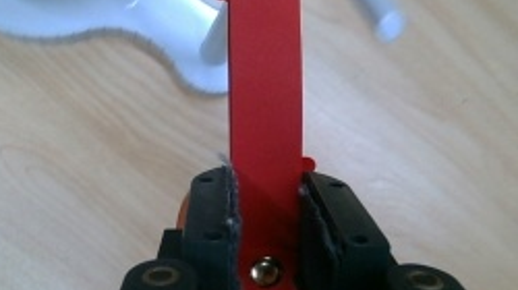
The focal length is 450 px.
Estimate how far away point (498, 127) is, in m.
0.363
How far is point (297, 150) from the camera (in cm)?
8.9
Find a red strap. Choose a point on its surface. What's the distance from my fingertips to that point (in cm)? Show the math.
Where the fingertips would meet: at (264, 218), depth ≈ 11.2 cm
Red strap: at (268, 191), depth ≈ 9.2 cm
Ahead = object depth - fingertip depth = 9.2 - 11.2 = -2.0 cm
Right of the fingertips ≈ -0.1 cm
Down from the fingertips ≈ -0.7 cm
Distance = √(ahead² + right² + down²) = √((-2.0)² + (-0.1)² + (-0.7)²) = 2.1 cm
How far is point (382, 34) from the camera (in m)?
0.337
